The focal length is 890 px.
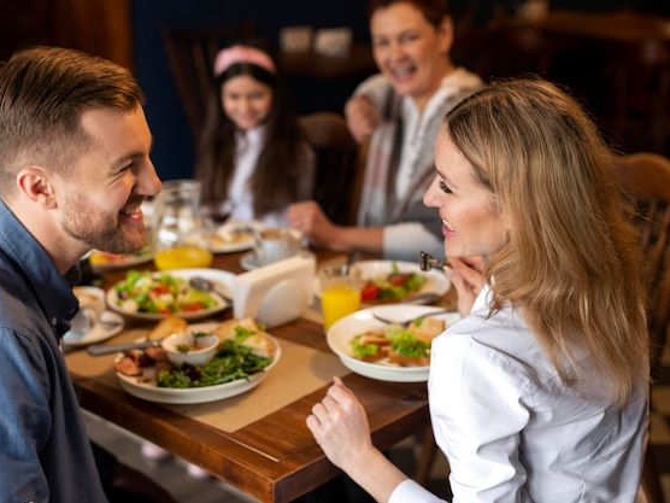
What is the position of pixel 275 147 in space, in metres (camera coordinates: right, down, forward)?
(-0.20, -0.35, 2.97)

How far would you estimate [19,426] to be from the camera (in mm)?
1122

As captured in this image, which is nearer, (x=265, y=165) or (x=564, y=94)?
(x=564, y=94)

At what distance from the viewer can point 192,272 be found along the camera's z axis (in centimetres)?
210

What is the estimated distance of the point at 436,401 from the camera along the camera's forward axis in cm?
122

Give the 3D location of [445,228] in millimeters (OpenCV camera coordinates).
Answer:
(174, -36, 1399)

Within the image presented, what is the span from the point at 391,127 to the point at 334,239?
0.56m

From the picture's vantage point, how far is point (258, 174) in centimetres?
294

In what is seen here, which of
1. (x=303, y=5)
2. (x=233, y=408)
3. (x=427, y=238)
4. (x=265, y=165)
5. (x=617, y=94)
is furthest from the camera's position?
(x=617, y=94)

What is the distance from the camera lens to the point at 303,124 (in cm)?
305

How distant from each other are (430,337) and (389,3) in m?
1.34

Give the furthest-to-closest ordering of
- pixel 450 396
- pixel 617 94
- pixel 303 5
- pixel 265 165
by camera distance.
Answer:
1. pixel 617 94
2. pixel 303 5
3. pixel 265 165
4. pixel 450 396

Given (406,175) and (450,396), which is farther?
(406,175)

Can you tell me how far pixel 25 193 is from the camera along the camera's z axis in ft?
4.34

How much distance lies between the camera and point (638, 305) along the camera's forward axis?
1.35 metres

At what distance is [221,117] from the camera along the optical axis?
10.2 feet

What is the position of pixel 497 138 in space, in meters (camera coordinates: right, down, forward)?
(0.22, -0.16, 1.23)

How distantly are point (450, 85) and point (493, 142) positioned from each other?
1.41 m

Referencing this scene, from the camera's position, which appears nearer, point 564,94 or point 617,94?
point 564,94

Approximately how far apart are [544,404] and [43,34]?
4.20 m

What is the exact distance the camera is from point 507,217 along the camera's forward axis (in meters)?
1.23

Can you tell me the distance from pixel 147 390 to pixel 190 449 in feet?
0.51

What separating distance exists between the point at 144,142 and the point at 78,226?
167 mm
